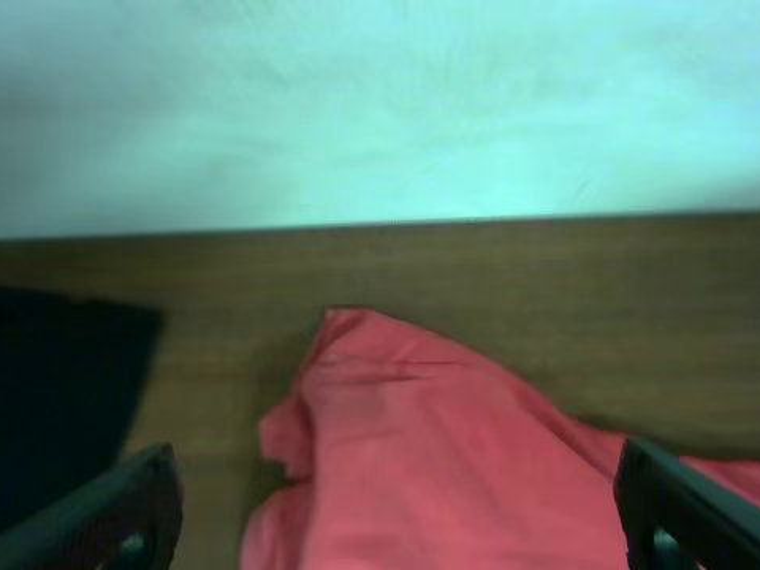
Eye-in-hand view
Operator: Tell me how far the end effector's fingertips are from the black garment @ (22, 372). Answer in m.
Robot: 0.325
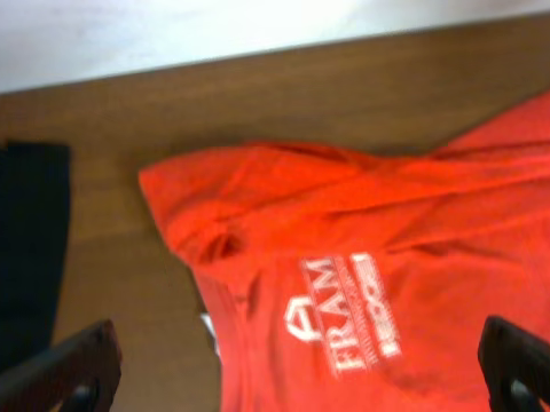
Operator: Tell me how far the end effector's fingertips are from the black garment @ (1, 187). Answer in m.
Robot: 0.349
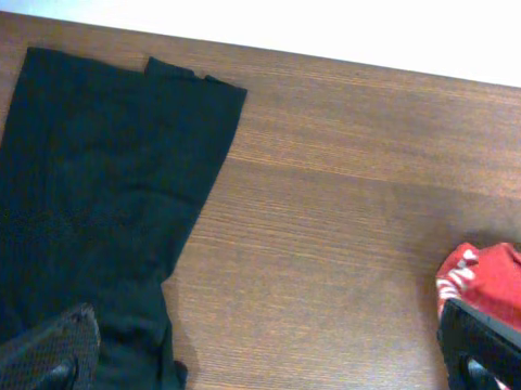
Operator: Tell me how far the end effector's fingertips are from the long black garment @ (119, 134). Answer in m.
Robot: 0.372
